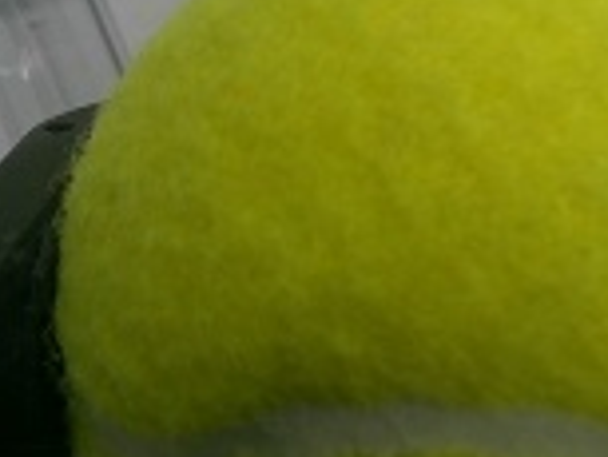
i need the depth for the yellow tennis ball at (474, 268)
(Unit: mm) 53 millimetres
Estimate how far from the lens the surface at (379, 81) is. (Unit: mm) 55 millimetres
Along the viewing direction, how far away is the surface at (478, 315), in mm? 52 millimetres
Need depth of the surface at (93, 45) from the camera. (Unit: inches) 9.2 inches
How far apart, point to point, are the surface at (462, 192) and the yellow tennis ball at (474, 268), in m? 0.005 metres
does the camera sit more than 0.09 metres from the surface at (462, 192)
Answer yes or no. No
